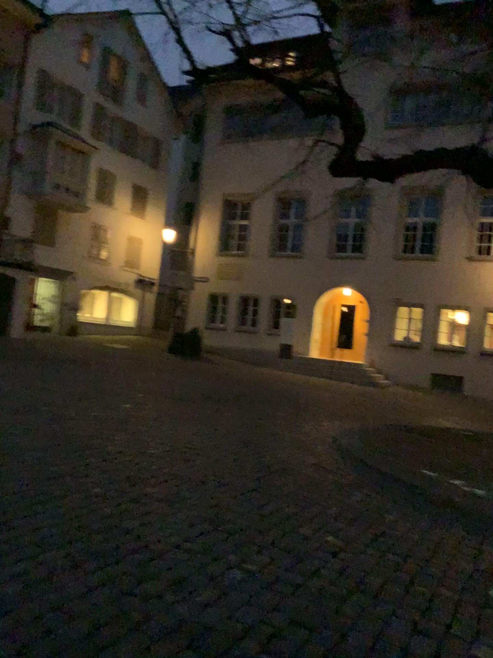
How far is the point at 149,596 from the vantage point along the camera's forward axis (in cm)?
253

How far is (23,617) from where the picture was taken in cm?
226

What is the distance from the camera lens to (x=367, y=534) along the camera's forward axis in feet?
11.9

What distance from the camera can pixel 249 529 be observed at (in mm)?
3496

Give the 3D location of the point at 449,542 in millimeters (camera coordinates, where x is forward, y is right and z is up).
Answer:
(3621, 1349, -1458)

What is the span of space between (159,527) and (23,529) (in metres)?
0.78

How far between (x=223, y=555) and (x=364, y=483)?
2.22 meters

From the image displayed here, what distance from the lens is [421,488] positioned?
4902 millimetres

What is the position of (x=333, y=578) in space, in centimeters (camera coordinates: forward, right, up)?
(292, 47, -137)

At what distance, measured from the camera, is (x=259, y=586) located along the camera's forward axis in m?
2.74

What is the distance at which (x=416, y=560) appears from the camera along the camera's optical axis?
3271 millimetres

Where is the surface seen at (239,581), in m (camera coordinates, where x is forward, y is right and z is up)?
(2.77, -0.03, -1.31)

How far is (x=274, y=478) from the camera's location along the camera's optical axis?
4781 mm

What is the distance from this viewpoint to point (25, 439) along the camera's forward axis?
16.3 ft
